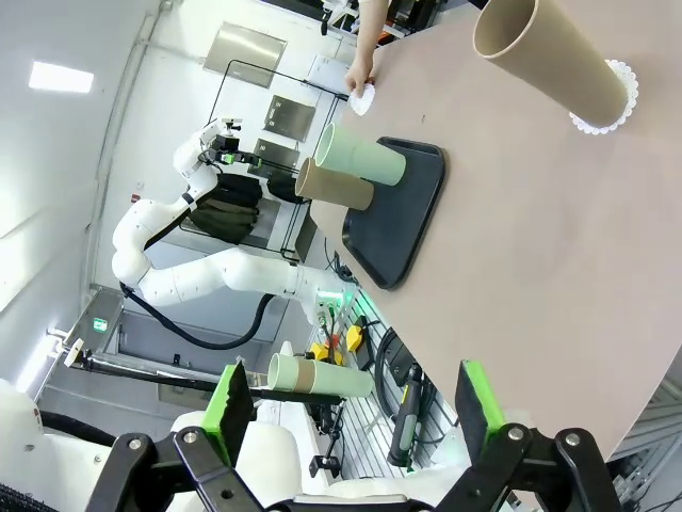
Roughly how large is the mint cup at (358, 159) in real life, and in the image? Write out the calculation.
Real span ≈ 17.4 cm
Endpoints: (319, 142), (401, 178)
Span in pixels = √((401 − 319)² + (178 − 142)²) = 90 px
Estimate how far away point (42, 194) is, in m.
2.604
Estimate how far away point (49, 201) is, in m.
2.763
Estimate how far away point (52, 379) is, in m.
2.733
